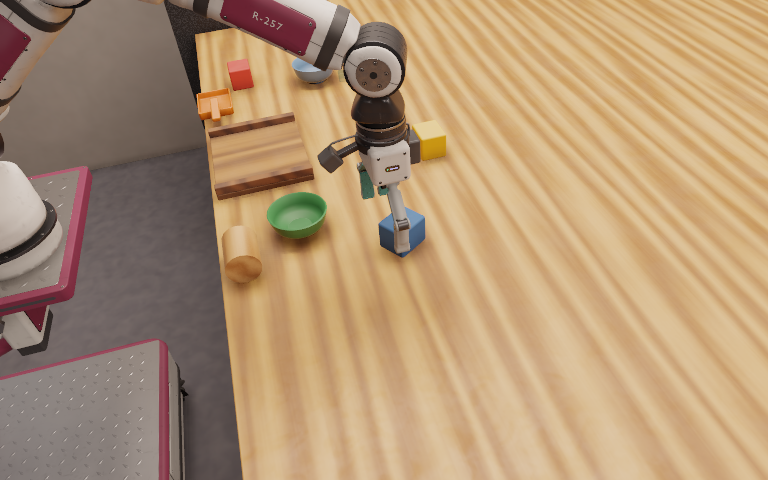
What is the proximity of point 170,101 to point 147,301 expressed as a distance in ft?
3.178

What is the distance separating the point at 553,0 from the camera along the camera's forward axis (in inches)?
64.96

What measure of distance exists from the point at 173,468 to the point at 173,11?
3.887ft

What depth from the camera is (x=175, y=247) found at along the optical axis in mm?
2151

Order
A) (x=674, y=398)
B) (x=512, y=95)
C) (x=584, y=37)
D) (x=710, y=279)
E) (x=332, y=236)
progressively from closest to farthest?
(x=674, y=398) < (x=710, y=279) < (x=332, y=236) < (x=512, y=95) < (x=584, y=37)

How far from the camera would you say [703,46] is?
54.12 inches

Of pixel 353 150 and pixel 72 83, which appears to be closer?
pixel 353 150

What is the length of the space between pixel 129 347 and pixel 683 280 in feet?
4.285

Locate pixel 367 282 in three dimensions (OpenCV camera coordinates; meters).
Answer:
(-0.025, 0.064, 0.872)

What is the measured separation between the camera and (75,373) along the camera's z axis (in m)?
1.453

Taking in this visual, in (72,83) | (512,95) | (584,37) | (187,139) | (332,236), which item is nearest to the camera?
(332,236)

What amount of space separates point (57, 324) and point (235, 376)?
1448 millimetres

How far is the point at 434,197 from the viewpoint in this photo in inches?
39.93

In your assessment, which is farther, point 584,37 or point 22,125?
point 22,125

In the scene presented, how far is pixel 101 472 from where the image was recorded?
4.103ft

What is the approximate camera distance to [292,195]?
983mm

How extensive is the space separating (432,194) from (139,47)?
1805 mm

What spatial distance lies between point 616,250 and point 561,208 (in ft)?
0.403

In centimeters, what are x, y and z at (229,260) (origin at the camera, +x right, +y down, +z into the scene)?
(-22.9, 3.0, 85.4)

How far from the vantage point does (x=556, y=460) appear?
0.647 metres

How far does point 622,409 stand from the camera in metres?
0.688

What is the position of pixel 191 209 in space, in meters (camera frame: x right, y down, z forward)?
(-0.775, -0.123, 2.317)

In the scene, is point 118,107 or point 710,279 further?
point 118,107
